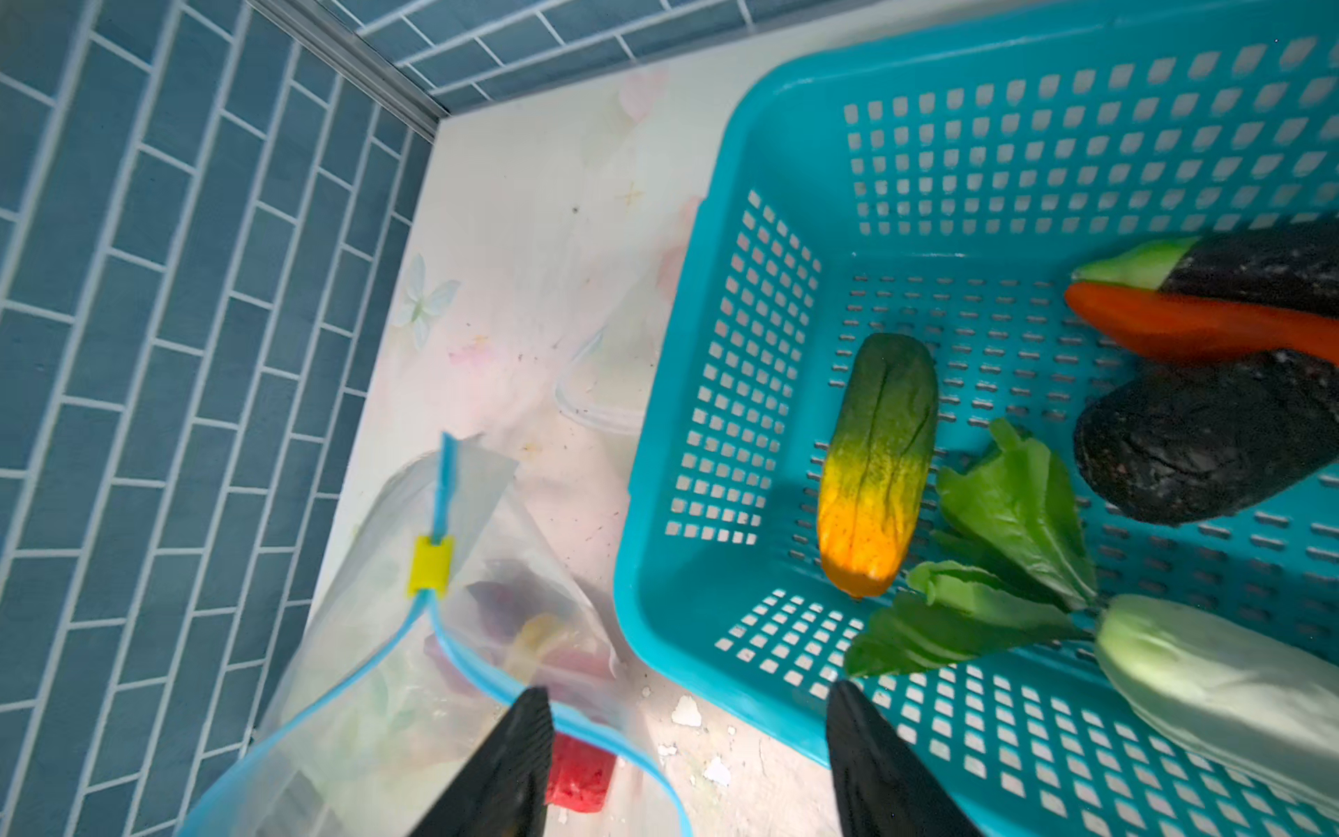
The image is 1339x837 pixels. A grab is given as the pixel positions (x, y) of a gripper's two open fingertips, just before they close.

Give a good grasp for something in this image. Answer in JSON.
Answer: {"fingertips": [[819, 451], [953, 483]]}

